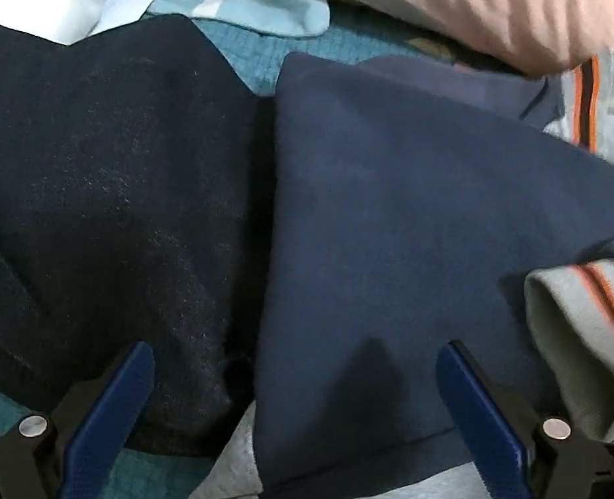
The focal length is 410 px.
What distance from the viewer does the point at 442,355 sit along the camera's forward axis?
0.351ft

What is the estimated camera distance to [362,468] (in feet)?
0.374

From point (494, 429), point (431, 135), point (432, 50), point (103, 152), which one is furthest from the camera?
point (432, 50)

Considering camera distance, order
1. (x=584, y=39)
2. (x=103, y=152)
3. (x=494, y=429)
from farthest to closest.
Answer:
1. (x=584, y=39)
2. (x=103, y=152)
3. (x=494, y=429)

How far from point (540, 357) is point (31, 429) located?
6.55 inches

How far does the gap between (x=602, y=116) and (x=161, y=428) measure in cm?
27.9

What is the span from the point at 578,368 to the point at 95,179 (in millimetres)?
184

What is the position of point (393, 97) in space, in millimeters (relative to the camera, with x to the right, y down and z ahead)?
(38, -67, 168)

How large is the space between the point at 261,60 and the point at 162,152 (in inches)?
5.30

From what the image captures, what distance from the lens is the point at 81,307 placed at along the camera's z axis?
105 mm

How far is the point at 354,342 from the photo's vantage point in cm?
13.1

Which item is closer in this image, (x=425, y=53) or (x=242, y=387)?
(x=242, y=387)

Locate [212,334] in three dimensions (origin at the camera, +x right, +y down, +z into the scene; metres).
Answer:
(-0.030, 0.027, 0.124)

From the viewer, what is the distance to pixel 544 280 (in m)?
0.135

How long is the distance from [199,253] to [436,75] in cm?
16.9

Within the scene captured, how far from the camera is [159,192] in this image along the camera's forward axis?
122 millimetres

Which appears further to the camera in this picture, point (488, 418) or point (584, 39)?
point (584, 39)

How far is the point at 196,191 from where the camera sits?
0.131 meters

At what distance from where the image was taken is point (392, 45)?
0.866ft

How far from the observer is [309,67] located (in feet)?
0.564

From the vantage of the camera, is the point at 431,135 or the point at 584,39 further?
the point at 584,39

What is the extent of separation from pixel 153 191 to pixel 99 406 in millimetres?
70

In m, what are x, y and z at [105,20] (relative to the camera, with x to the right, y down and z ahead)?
(-0.127, -0.145, 0.206)
